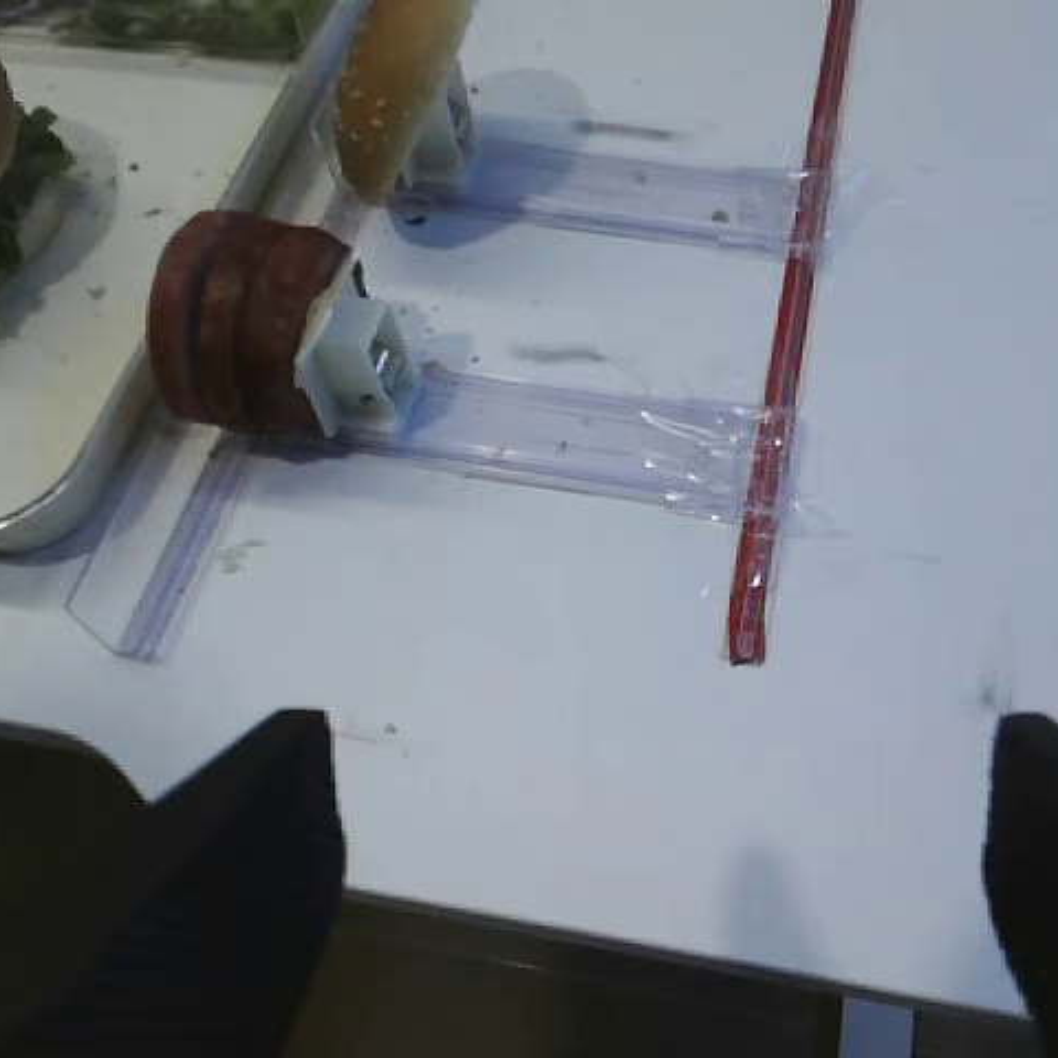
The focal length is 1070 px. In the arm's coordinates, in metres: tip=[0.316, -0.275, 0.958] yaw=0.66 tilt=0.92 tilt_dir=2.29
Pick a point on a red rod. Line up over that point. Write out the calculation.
Red rod: at (799, 292)
Where the gripper would land: (707, 987)
Gap right in the picture ≈ 0.035 m
Gap up in the picture ≈ 0.222 m
Picture right, in the arm's axes = (cos(yaw), sin(yaw)) = (cos(0.66), sin(0.66)) = (0.790, 0.613)
Picture up, in the arm's axes = (-sin(yaw), cos(yaw)) = (-0.613, 0.790)
Move = gap right × picture right + gap up × picture up = 0.035 × (0.790, 0.613) + 0.222 × (-0.613, 0.790) = (-0.108, 0.197) m
New position = tip + move = (0.316, -0.275) + (-0.108, 0.197) = (0.208, -0.078) m
Distance to move = √((-0.108)² + 0.197²) = 0.225 m
Lined up before the move (within 0.02 m)? 0.225 ≥ 0.02, so no
